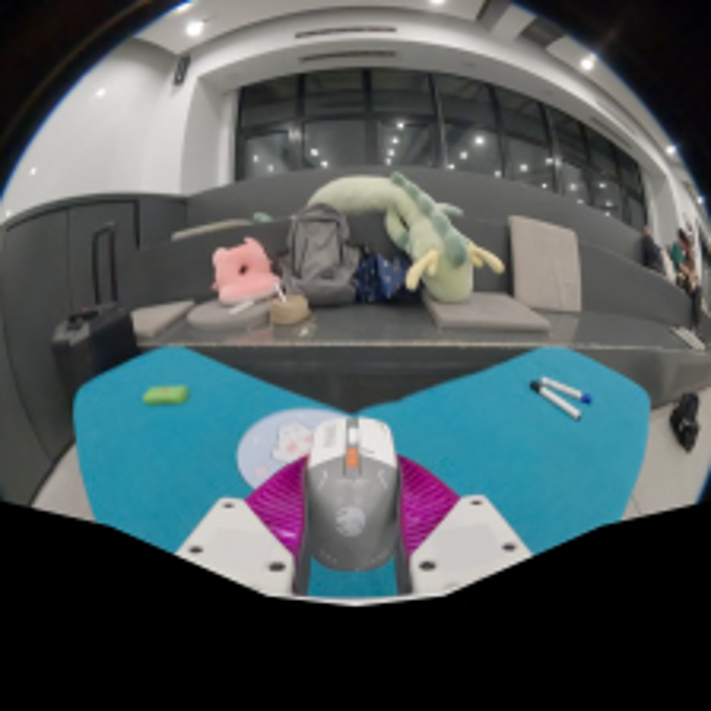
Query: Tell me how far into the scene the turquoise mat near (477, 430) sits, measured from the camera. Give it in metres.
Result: Roughly 0.405 metres from the viewpoint.
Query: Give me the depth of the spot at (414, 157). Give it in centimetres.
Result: Estimated at 219.9 centimetres.
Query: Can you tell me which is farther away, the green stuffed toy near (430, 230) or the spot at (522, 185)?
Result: The more distant is the spot at (522, 185).
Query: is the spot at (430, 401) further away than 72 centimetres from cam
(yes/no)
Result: No.
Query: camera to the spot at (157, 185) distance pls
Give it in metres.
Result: Approximately 1.457 metres.
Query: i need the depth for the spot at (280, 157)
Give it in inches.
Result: The depth is 85.2 inches.
